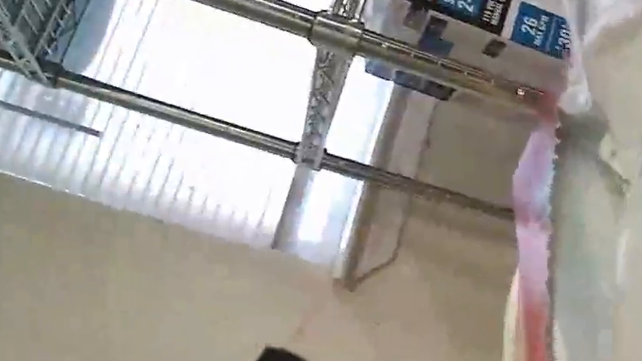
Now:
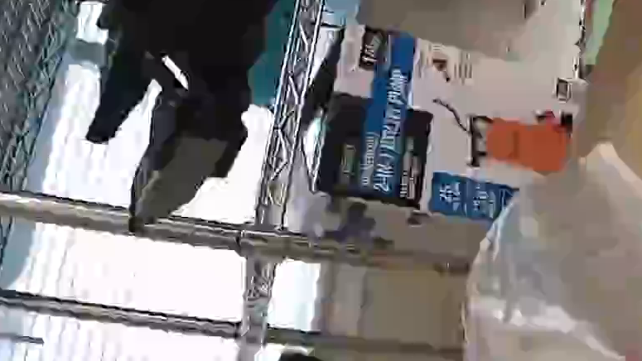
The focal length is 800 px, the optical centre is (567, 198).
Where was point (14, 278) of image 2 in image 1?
[84, 61]
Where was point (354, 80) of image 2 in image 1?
out of view
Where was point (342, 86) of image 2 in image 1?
out of view
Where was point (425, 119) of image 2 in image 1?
out of view
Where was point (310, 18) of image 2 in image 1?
out of view
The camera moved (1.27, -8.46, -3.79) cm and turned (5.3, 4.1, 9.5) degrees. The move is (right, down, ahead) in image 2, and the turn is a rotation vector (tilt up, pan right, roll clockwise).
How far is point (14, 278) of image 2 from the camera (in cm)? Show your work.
Same point in image 1: (84, 61)
Lens distortion: too large to triangulate
Depth ≈ 110.2 cm
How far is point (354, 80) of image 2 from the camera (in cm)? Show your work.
Same point in image 1: out of view, so can't triangulate
Depth ≈ 87.8 cm
